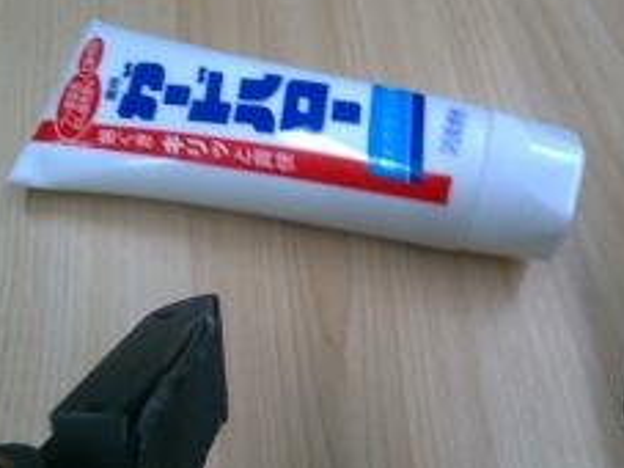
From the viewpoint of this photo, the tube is 15.5 centimetres away.
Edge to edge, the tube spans 4.0 centimetres.
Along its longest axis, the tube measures 14.9 centimetres.
